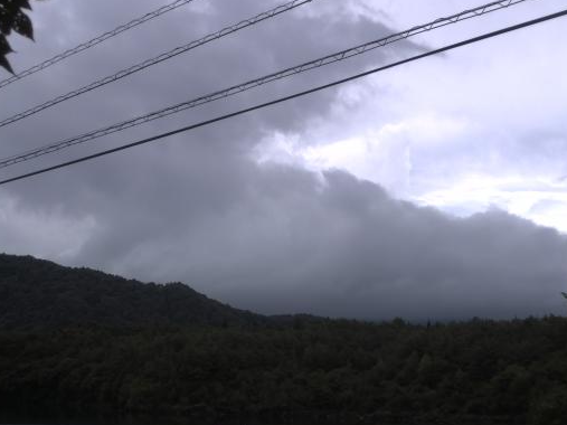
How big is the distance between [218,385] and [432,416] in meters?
16.0

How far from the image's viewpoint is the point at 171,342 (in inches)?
2908

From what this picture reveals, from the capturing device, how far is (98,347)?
240ft

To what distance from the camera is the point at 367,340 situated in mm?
79980

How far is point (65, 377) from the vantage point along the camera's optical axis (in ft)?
227

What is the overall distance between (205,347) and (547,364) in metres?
27.5

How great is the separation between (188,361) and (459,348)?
20.7 metres

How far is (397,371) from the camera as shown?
70.0 meters

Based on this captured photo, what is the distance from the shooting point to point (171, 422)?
207 feet

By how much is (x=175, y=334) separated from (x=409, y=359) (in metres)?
20.9

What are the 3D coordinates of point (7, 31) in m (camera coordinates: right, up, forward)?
(-1.20, 0.79, 3.89)

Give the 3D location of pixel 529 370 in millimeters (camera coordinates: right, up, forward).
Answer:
(16410, -10562, 60763)

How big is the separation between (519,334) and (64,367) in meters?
35.0

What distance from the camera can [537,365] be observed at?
6056 cm

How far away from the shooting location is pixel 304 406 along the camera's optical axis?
2741 inches

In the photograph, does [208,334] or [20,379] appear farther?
[208,334]

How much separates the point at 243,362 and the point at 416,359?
1344cm

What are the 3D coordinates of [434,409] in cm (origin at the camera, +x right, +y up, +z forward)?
(1067, -1397, 6423)

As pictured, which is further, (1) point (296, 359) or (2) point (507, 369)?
(1) point (296, 359)

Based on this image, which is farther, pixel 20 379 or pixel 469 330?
pixel 469 330

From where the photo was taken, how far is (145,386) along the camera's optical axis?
69083 millimetres
